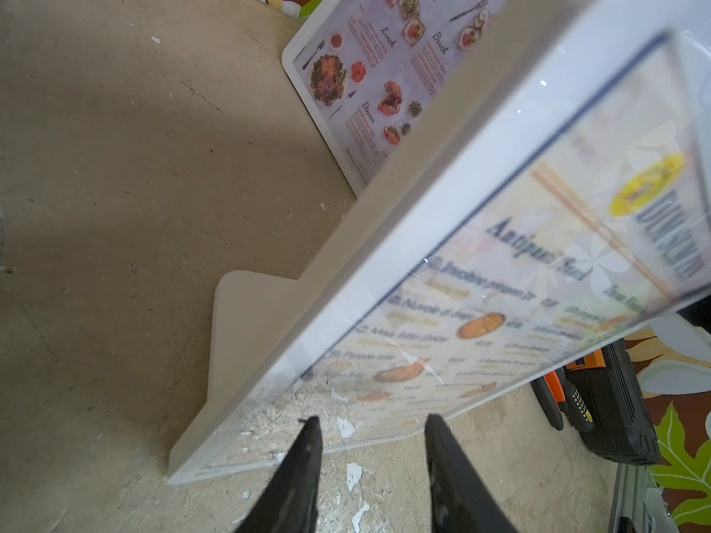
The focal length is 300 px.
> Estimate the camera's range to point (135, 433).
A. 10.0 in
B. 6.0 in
B.
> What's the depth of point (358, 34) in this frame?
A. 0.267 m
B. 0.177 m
A.
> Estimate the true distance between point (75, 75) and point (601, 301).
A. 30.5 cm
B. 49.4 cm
A.
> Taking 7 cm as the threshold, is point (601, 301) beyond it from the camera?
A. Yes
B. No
A.
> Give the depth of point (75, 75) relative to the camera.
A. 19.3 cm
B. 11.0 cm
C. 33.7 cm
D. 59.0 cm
A.
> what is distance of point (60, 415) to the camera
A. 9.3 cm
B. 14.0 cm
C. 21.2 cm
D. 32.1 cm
B.
